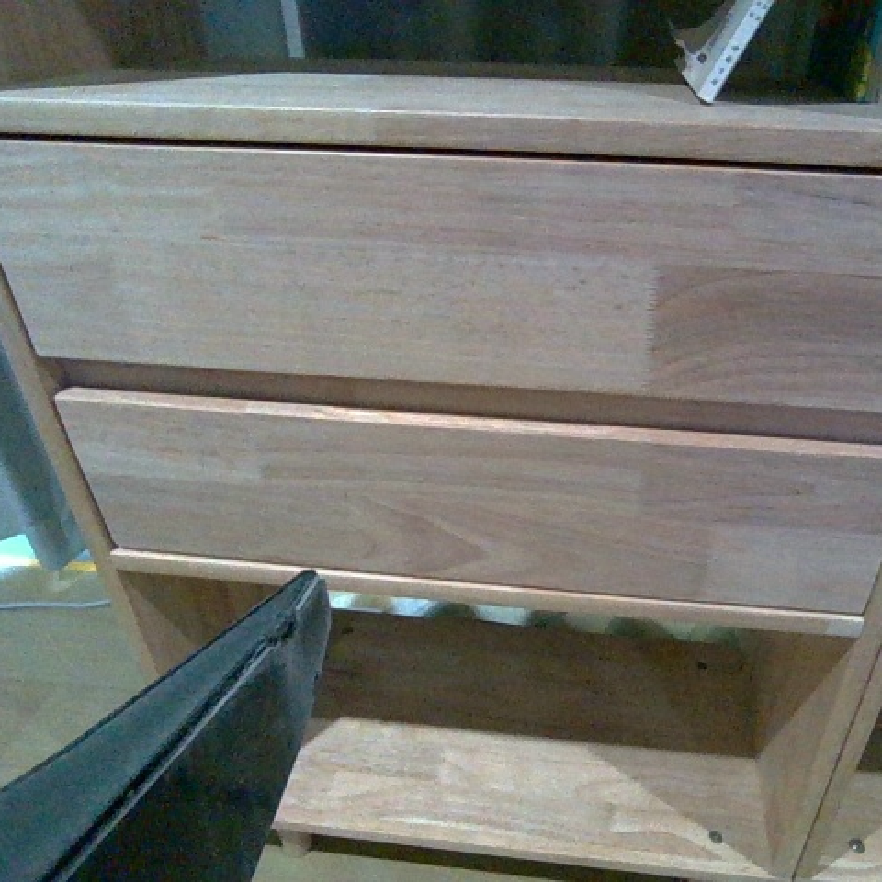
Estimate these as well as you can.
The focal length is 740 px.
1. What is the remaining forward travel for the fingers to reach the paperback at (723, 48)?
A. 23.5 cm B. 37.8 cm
B
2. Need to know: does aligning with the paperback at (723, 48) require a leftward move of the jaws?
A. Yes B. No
B
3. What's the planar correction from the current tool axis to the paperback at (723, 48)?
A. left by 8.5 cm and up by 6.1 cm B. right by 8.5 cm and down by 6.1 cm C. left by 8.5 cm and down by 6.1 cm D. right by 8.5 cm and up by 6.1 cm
D
